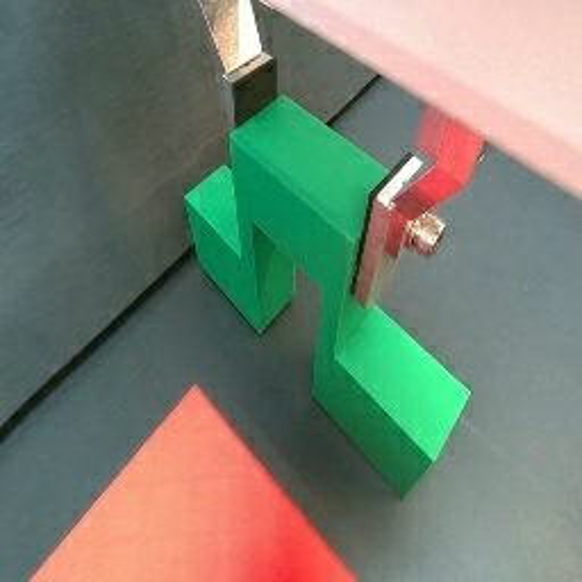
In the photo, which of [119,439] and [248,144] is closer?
[248,144]

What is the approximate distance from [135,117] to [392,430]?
0.537 feet

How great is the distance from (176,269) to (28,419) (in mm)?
106

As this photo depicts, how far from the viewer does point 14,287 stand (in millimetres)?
163

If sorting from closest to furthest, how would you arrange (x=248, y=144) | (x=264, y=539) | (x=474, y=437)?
(x=264, y=539) → (x=248, y=144) → (x=474, y=437)

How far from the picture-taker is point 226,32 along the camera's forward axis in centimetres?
13.9

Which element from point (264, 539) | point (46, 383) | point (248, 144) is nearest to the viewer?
point (264, 539)

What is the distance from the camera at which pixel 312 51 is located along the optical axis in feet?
0.966

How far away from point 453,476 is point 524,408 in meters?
0.053

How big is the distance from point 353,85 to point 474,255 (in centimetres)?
16.4

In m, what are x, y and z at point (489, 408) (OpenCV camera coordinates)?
(0.112, 0.047, 0.191)

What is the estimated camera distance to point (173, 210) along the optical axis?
0.215 metres

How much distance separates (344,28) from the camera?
0.069 metres

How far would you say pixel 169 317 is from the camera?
225 mm

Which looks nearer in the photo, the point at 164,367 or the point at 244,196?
the point at 244,196

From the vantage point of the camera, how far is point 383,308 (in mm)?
224

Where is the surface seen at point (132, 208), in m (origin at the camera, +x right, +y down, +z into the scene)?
(-0.083, -0.035, 0.194)

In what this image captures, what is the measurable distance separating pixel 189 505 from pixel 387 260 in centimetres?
9.4

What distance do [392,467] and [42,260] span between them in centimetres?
18.4

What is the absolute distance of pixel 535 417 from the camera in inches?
7.42

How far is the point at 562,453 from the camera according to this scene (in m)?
0.179

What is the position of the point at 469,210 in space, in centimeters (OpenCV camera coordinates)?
(13.8, -4.7, 26.3)

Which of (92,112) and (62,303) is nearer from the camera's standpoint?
(92,112)
